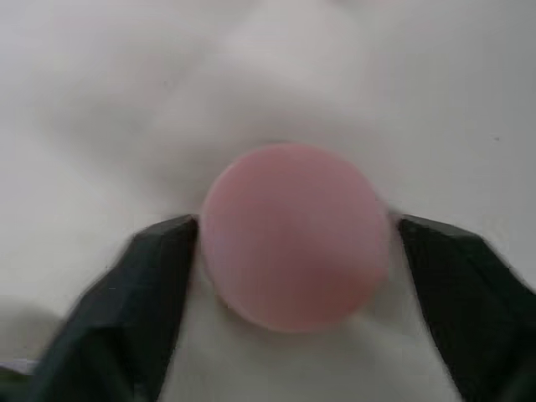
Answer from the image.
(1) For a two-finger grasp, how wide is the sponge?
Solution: Roughly 49 millimetres.
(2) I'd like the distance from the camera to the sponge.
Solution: Roughly 83 millimetres.
